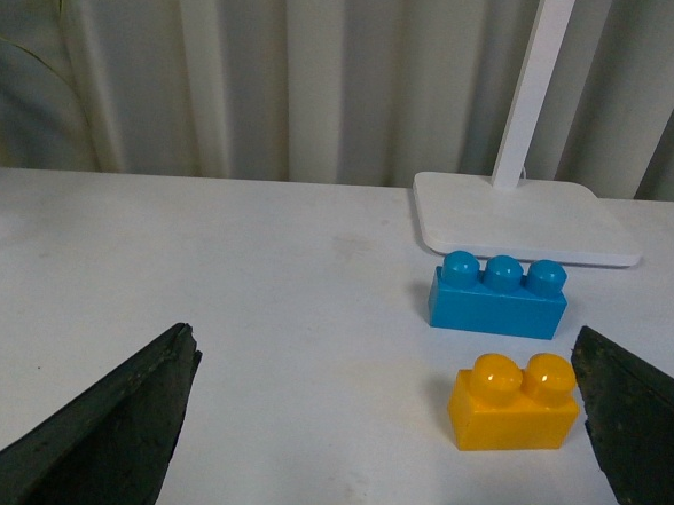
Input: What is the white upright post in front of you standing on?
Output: A flat white base
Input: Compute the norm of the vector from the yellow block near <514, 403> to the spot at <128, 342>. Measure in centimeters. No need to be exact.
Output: 27
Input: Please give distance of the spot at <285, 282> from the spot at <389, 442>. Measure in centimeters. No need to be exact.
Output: 18
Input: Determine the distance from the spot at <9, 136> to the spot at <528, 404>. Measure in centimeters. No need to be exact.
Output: 72
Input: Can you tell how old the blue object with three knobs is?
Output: No, the photo can't show its age
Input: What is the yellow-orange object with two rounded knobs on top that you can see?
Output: A toy building block
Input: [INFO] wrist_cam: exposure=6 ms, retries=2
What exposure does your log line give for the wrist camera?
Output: 6 ms
